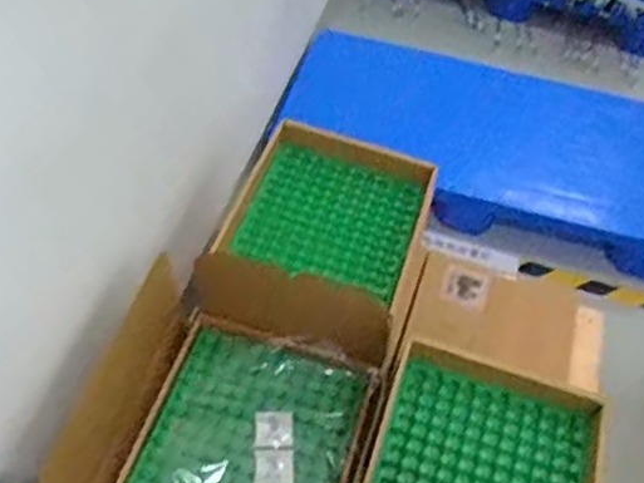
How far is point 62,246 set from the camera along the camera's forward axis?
1.050 metres

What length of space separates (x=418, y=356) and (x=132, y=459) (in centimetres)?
46.2

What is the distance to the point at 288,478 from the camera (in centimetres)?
106.6

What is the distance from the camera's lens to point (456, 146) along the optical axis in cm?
214.2

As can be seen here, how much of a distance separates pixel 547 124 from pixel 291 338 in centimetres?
128.3

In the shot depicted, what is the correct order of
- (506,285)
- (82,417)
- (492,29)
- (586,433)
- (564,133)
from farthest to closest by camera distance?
1. (492,29)
2. (564,133)
3. (506,285)
4. (586,433)
5. (82,417)

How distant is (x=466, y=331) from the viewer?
1.542 m

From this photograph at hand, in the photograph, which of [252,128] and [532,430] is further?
[252,128]

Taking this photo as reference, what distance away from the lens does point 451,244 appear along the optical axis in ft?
6.393

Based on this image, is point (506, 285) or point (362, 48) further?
point (362, 48)

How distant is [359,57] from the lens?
2315 millimetres

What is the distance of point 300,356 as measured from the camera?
1203mm

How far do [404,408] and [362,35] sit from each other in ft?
5.148

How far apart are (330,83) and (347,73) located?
0.060 meters

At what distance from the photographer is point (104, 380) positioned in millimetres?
1067

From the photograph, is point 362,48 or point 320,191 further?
point 362,48

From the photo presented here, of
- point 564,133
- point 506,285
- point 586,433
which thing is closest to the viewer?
point 586,433

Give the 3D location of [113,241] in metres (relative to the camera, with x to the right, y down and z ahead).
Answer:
(-0.320, 0.000, 1.137)

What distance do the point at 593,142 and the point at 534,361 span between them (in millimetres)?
850

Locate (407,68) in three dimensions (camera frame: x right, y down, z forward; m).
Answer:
(0.259, -0.526, 2.255)

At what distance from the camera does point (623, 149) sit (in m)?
2.136

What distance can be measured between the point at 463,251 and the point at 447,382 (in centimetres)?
81.9

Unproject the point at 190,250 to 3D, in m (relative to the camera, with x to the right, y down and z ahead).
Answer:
(-0.227, 0.015, 1.274)
